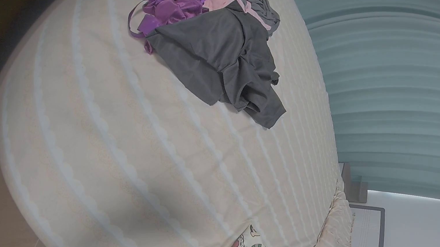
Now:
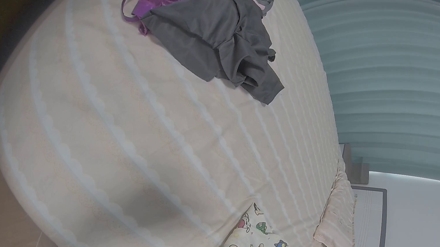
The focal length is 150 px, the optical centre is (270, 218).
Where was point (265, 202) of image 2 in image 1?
[263, 224]
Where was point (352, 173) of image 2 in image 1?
[350, 192]
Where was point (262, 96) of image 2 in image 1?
[264, 120]
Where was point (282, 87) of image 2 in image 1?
[284, 110]
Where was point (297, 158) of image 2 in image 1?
[296, 180]
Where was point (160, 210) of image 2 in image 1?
[159, 233]
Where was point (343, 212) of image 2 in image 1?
[340, 231]
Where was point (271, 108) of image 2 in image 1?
[273, 132]
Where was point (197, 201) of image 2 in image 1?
[196, 225]
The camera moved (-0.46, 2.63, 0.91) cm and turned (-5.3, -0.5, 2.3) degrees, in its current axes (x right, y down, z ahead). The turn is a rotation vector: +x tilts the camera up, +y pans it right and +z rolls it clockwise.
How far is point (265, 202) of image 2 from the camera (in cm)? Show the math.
Match in image 1: (263, 224)
Lens distortion: small
With the camera's turn undone = (263, 224) rotated by (5.3, 0.5, -2.3) degrees = (264, 210)
Parallax in y = 210 - 202 = 8 px, too small to triangulate
Estimated depth ≈ 44.4 cm
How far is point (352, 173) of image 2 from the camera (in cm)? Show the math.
Match in image 1: (350, 192)
Lens distortion: too large to triangulate
Estimated depth ≈ 157.0 cm
